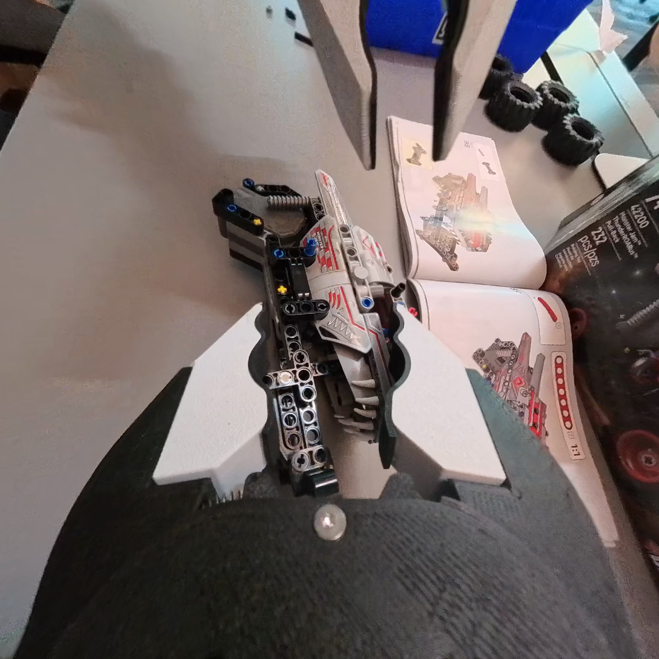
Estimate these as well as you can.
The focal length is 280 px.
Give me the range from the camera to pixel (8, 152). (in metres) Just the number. 0.202
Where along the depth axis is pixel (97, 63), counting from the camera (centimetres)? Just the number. 24.8
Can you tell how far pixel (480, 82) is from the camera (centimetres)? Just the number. 8.8
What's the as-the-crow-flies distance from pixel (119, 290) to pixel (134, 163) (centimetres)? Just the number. 11.3
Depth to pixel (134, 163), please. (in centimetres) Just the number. 21.9
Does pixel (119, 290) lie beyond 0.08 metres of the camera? Yep
